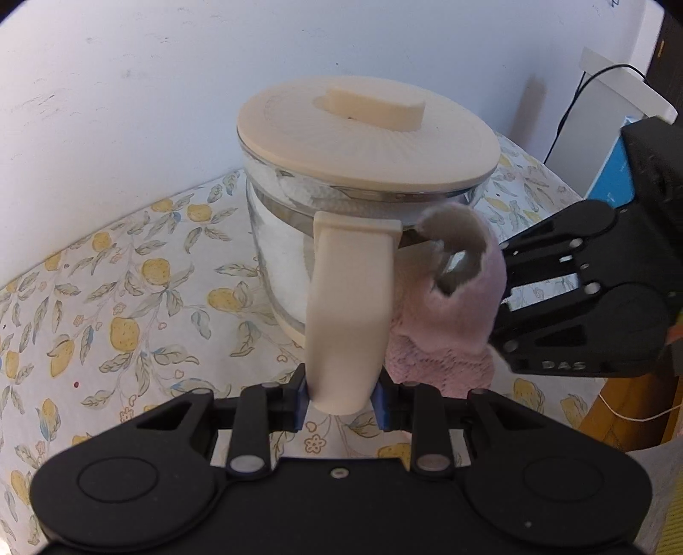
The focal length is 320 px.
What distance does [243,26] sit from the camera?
255 millimetres

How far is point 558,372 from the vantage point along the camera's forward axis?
0.380ft

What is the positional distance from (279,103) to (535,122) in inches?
38.25

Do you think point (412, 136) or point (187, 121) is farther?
point (187, 121)

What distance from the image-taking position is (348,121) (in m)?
0.14

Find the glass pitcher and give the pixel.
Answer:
[278, 255]

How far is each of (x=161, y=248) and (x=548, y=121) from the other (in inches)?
44.80

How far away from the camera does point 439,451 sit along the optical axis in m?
0.06

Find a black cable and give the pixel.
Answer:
[571, 105]

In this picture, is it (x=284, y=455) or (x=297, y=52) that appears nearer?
(x=284, y=455)

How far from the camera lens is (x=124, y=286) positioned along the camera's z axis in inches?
11.15

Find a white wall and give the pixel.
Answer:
[127,86]

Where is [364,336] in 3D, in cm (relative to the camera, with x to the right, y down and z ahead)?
(0.8, 1.5, 11.0)

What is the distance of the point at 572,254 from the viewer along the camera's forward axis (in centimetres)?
14.6

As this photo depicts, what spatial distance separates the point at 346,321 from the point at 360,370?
0.068ft

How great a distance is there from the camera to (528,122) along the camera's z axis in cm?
72.8

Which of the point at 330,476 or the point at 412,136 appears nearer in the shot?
the point at 330,476

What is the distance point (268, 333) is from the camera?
265mm

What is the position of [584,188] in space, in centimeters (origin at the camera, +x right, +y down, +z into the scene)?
(59.4, -25.2, 58.1)

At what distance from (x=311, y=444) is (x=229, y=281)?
0.558 ft
